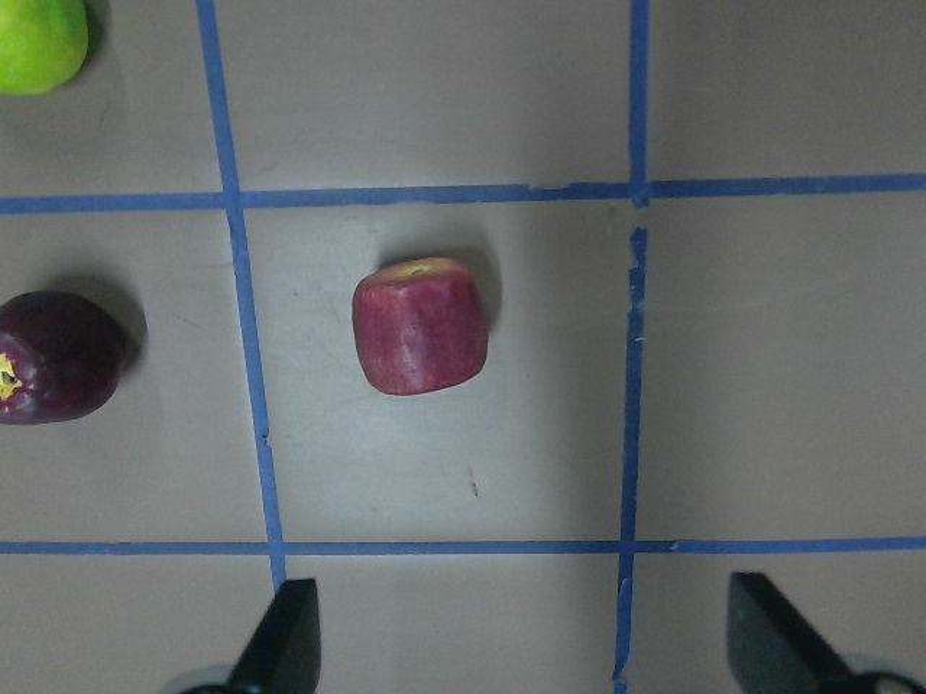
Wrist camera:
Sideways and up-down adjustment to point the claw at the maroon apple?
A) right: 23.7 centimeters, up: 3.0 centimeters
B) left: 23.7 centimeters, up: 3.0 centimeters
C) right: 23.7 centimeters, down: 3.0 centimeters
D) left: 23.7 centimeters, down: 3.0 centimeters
B) left: 23.7 centimeters, up: 3.0 centimeters
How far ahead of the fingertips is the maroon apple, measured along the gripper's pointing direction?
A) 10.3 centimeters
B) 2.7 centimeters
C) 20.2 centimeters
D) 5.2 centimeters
C) 20.2 centimeters
